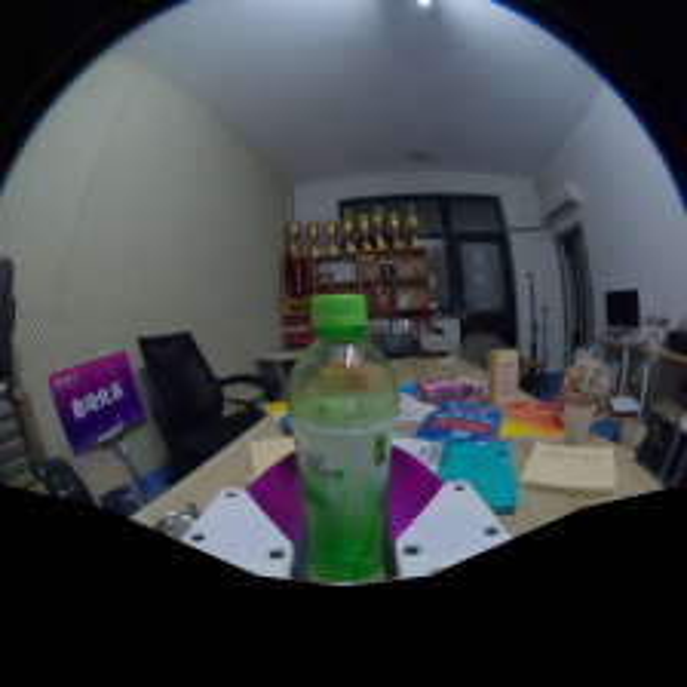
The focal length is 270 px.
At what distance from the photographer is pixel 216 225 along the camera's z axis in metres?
1.87

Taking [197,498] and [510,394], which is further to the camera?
[510,394]

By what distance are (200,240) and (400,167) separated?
2.65 meters

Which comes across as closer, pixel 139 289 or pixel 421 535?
pixel 421 535

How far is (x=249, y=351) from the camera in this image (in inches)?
95.99

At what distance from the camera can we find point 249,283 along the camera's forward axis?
8.037 feet

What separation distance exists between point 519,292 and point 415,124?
247.8 centimetres

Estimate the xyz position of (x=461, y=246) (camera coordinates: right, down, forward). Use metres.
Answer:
(1.493, -1.220, 3.058)

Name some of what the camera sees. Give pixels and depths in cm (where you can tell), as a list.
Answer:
- bottle [341, 440]: 9.3 cm
- green cap [341, 311]: 10.1 cm
- purple sign [96, 397]
- table [231, 461]: 42.9 cm
- teal box [483, 473]: 30.4 cm

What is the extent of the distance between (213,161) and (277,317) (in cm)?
188.9

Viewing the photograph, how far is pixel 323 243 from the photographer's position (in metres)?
3.11

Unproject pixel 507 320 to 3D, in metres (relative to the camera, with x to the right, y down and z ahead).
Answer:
(2.133, -0.283, 3.052)

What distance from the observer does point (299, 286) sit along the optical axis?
3067 mm

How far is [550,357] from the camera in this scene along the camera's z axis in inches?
117.39

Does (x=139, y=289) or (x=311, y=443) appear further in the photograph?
(x=139, y=289)

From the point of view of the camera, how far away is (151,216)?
1.19 m

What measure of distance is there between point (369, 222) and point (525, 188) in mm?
2568

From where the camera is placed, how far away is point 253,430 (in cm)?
57.8
